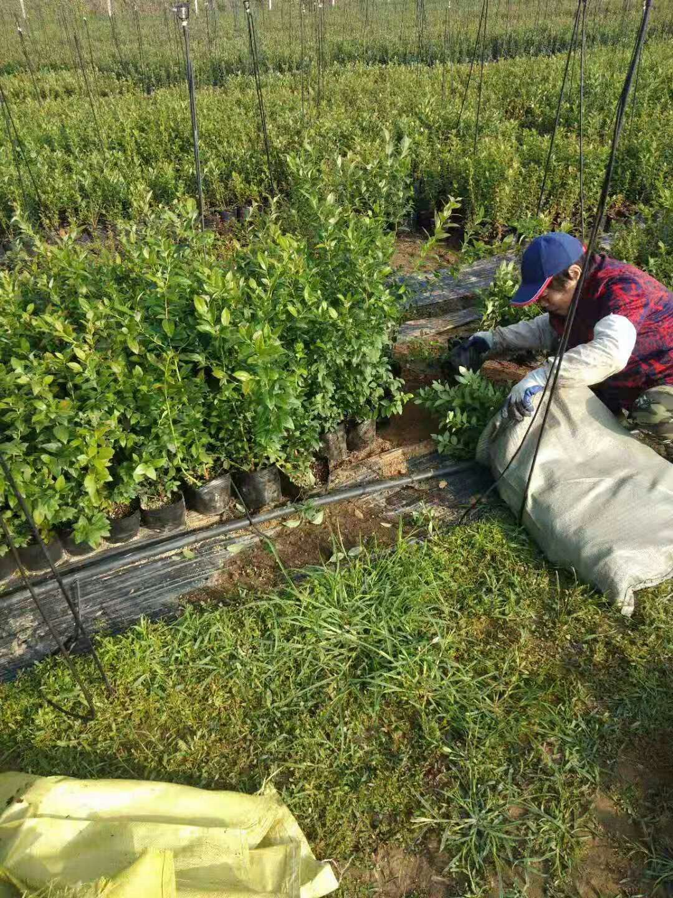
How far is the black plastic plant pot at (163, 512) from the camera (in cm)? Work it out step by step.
Opposite edges: (140, 511), (186, 511)
True size: about 22.6 cm
Size in pixels = 186 - 140 = 46 px
Focal length: about 630 px
Distance from the camera = focal length * true size / size in pixels = 630 * 22.6 / 46 = 309.5 cm
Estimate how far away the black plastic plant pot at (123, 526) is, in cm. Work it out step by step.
Opposite edges: (137, 508), (109, 542)
True size: about 21.3 cm
Size in pixels = sqrt((137 - 109)^2 + (542 - 508)^2) = 44 px
Distance from the camera = focal length * true size / size in pixels = 630 * 21.3 / 44 = 305.0 cm
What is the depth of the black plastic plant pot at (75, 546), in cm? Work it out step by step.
Opposite edges: (62, 532), (93, 552)
True size: about 17.9 cm
Size in pixels = sqrt((93 - 62)^2 + (552 - 532)^2) = 37 px
Distance from the camera = focal length * true size / size in pixels = 630 * 17.9 / 37 = 304.8 cm
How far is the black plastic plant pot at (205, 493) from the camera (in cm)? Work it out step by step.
Opposite edges: (184, 495), (231, 495)
True size: about 23.5 cm
Size in pixels = 231 - 184 = 47 px
Distance from the camera = focal length * true size / size in pixels = 630 * 23.5 / 47 = 315.0 cm
